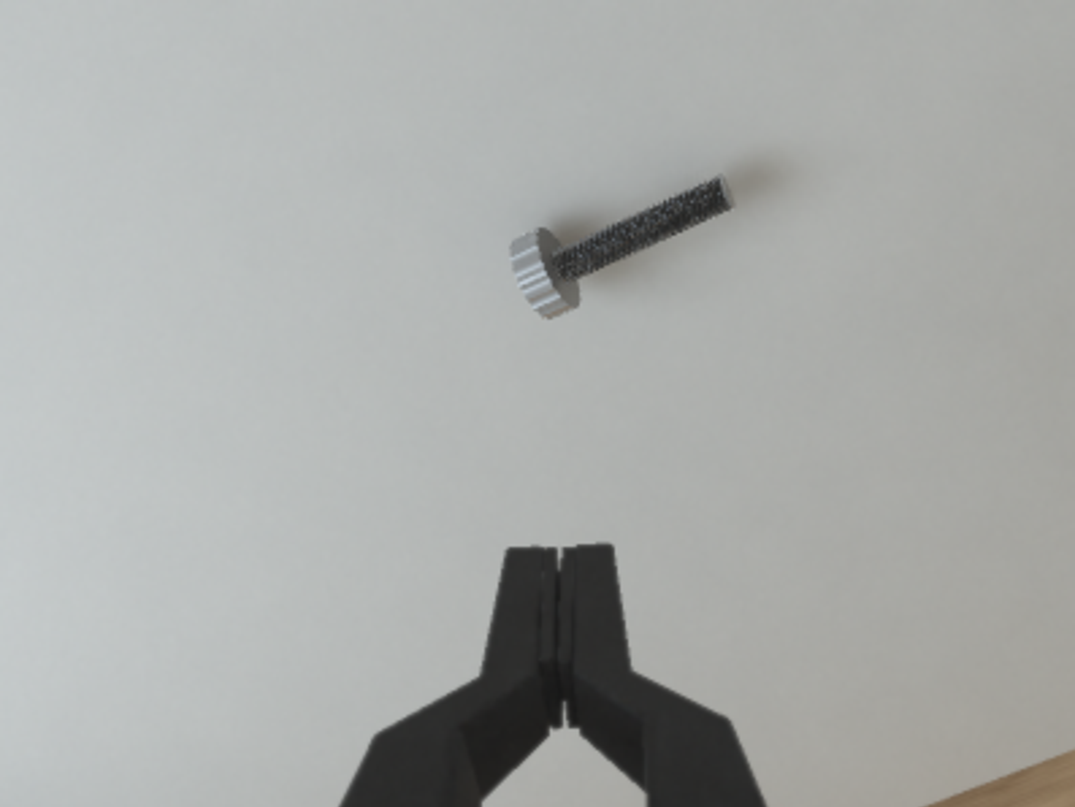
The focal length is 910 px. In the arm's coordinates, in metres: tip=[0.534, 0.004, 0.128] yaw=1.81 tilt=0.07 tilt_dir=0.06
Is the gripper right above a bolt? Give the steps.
Bolt: at (561, 269)
Where the gripper would land: (576, 213)
Error right in the picture ≈ -0.002 m
Error up in the picture ≈ -0.006 m
Picture right, in the arm's axes = (cos(yaw), sin(yaw)) = (cos(1.81), sin(1.81)) = (-0.237, 0.972)
Picture up, in the arm's axes = (-sin(yaw), cos(yaw)) = (-0.972, -0.237)
Move = error right * picture right + error up * picture up = -0.002 * (-0.237, 0.972) + (-0.006) * (-0.972, -0.237) = (0.006, -0.001) m
New position = tip + move = (0.534, 0.004) + (0.006, -0.001) = (0.540, 0.003) m
Distance to move = sqrt(0.006^2 + (-0.001)^2) = 0.006 m
Lined up (within 0.02 m)? 0.006 < 0.02, so yes
